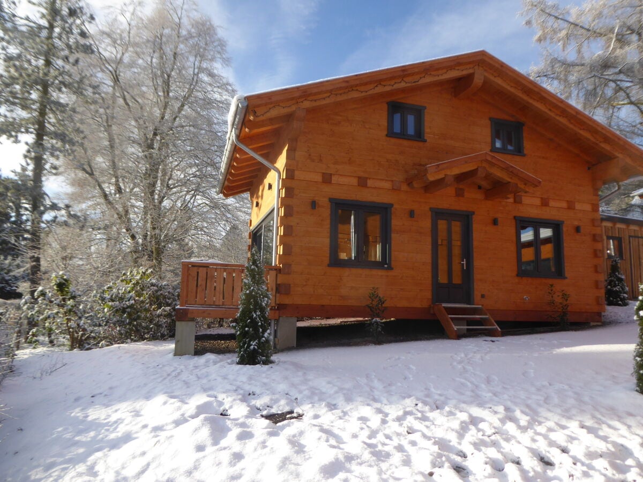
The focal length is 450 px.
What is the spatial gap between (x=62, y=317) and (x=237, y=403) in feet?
21.8

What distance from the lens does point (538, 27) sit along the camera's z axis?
54.7 ft

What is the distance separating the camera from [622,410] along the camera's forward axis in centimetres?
440

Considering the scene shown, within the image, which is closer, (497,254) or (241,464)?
(241,464)

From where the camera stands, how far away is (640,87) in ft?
52.9

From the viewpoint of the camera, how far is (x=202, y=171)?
1630 centimetres

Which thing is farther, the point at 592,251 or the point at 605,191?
the point at 605,191

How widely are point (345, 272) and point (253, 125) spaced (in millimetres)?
3305

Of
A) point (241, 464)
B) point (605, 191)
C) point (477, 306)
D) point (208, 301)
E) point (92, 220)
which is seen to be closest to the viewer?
point (241, 464)

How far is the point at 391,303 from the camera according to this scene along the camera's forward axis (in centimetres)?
894

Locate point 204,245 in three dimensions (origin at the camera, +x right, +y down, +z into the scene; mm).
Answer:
(-4206, 145, 16109)

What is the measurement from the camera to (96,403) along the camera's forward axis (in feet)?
17.0

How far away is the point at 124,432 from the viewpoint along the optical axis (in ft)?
13.6

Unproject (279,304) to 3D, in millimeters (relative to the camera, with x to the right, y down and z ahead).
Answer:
(-762, 1176, 8195)

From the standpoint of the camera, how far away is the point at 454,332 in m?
8.48

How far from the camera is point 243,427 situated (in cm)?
406

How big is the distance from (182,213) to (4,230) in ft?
19.1

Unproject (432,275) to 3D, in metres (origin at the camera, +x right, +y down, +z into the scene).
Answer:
(2.30, 0.72, 9.27)

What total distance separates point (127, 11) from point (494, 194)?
47.6ft

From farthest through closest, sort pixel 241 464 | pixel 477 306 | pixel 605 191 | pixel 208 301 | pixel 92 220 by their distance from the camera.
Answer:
pixel 605 191
pixel 92 220
pixel 477 306
pixel 208 301
pixel 241 464

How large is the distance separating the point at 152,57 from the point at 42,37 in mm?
3412

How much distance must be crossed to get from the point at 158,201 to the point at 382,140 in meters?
9.05
